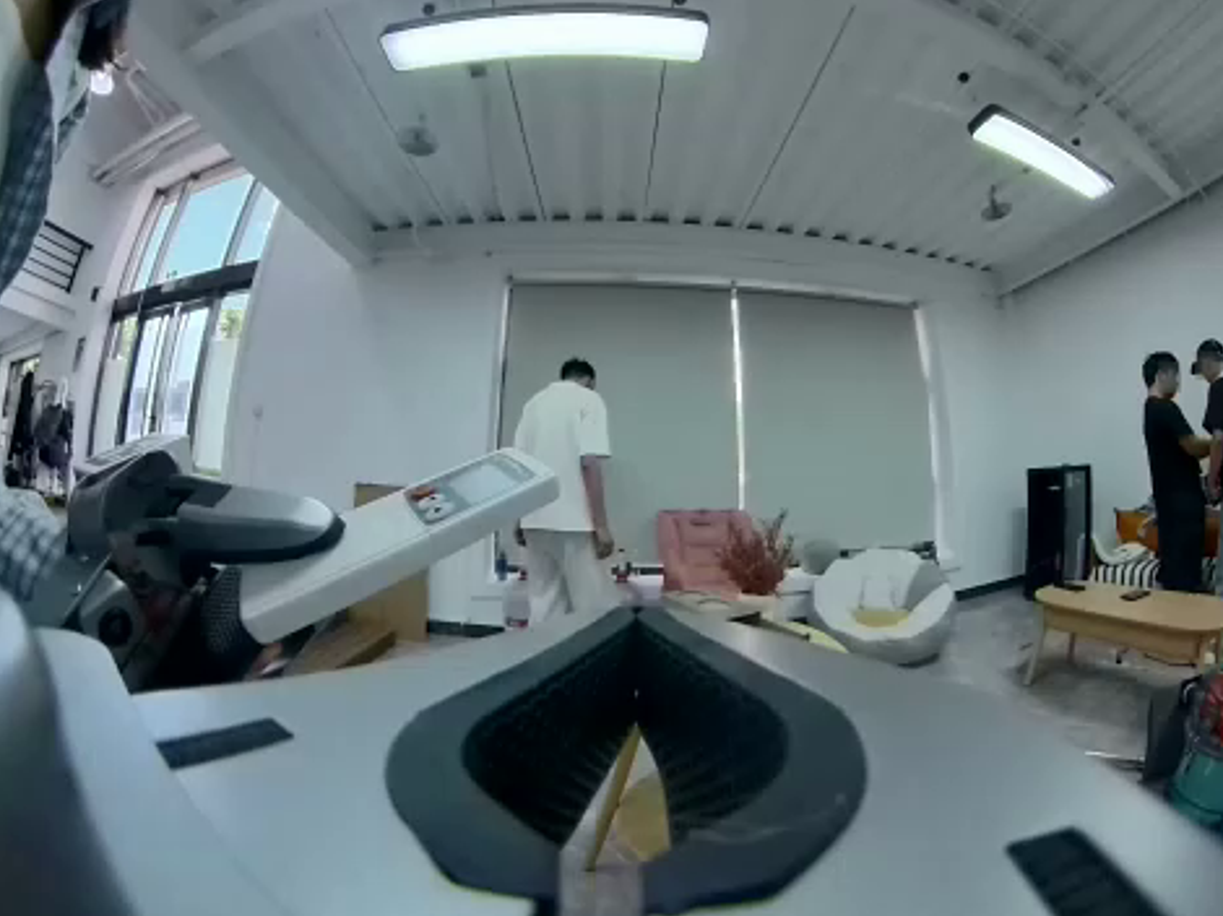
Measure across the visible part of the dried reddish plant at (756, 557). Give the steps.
True size ≈ 17.5 cm
Edges: (723, 566), (791, 549)
Apparent size = √((791 - 723)² + (566 - 549)²) = 70 px
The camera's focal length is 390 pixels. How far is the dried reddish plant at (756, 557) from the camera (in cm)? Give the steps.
Distance = focal length · true size / apparent size = 390 · 17.5 / 70 = 97.5 cm
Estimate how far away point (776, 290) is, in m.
3.015
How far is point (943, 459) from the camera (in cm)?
279.0
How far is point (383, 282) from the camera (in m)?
2.692
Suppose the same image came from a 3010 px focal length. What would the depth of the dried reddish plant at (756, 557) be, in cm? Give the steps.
Distance = focal length · true size / apparent size = 3010 · 17.5 / 70 = 752.5 cm
